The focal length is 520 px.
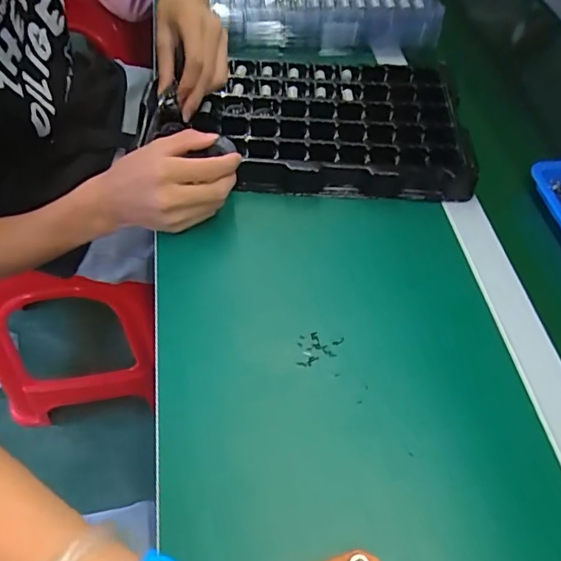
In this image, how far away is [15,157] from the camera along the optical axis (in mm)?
570

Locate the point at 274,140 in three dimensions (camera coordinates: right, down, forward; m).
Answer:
(-0.007, -0.149, 0.554)

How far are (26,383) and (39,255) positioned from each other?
51.6cm

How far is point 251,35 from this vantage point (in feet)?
2.181

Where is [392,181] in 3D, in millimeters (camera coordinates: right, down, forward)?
(115, -102, 535)

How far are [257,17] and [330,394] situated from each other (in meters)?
0.502

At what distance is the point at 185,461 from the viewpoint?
0.409 m

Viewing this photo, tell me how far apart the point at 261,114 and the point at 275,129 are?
0.098 ft

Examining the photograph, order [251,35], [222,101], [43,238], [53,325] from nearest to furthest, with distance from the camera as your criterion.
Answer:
[43,238]
[222,101]
[251,35]
[53,325]

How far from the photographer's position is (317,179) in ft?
1.755

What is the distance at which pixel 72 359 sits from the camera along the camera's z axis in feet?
4.050

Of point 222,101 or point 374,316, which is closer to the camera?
point 374,316

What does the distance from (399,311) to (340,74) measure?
1.051ft

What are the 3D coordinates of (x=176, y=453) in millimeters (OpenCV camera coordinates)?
(-82, 136, 408)

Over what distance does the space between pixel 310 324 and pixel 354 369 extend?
0.054 metres

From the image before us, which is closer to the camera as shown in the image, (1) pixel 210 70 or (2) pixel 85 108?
(1) pixel 210 70

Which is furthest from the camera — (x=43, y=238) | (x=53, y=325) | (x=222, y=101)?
(x=53, y=325)

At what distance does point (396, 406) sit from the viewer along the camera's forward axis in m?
0.416

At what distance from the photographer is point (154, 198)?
454 millimetres

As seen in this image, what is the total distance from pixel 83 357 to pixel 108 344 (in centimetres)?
7.1

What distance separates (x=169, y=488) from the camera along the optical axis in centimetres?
40.3

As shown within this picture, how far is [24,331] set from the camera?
1.185 metres
